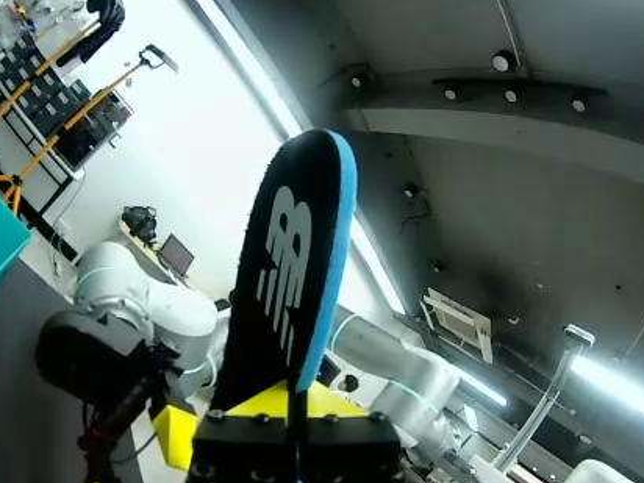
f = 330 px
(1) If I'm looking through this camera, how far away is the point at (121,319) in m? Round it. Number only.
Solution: 0.3
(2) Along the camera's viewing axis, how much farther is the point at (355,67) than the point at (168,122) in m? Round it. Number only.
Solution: 0.6
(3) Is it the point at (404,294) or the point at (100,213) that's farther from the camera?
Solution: point at (404,294)
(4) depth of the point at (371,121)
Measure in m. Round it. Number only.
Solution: 3.3
